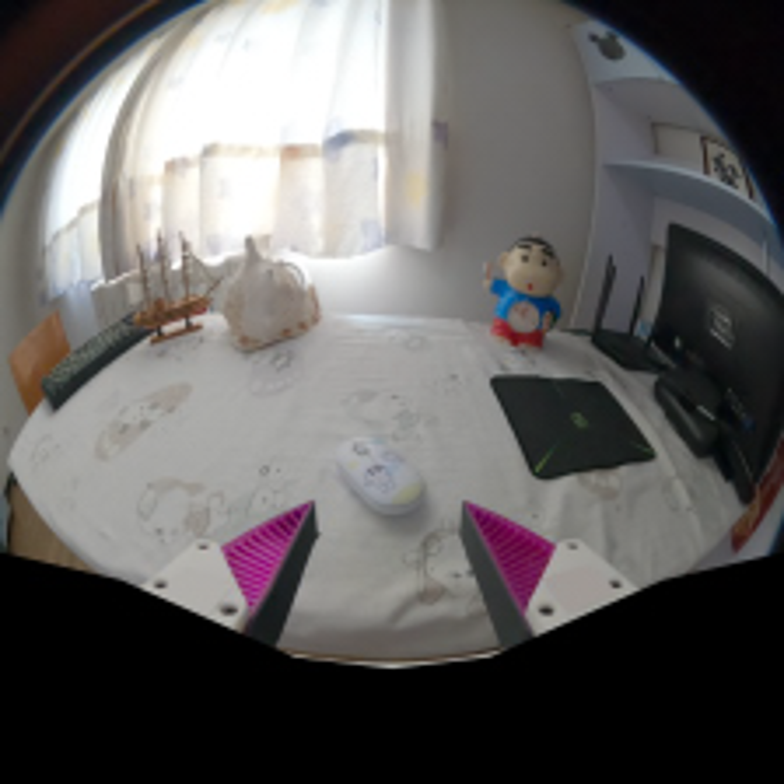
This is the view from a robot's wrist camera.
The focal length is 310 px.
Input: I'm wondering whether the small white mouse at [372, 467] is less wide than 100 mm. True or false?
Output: true
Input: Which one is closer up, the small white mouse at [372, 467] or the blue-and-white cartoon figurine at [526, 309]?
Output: the small white mouse
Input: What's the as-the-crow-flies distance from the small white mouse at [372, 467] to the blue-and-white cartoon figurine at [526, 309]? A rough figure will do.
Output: ~43 cm
